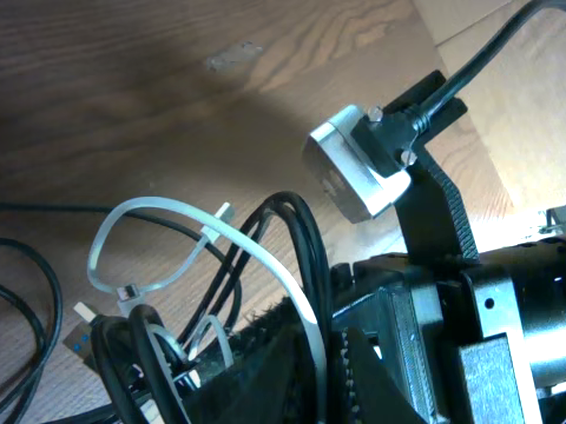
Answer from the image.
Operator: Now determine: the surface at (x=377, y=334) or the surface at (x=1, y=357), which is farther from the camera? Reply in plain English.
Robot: It's the surface at (x=1, y=357).
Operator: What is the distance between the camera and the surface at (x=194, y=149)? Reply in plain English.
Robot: About 34.7 cm from the camera.
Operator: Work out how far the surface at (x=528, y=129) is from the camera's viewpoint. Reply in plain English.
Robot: Roughly 69.5 cm from the viewpoint.
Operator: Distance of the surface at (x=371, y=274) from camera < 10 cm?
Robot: no
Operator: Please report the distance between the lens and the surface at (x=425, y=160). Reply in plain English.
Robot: Estimated at 13.9 cm.
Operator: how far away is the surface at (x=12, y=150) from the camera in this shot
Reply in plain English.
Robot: 26.4 cm or so.
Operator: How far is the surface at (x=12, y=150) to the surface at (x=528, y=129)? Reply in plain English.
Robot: They're about 78.7 cm apart.
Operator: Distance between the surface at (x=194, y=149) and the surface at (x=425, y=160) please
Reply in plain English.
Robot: Around 24.8 cm, point to point.
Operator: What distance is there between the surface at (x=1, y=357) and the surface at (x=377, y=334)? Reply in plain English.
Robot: Around 23.0 cm.
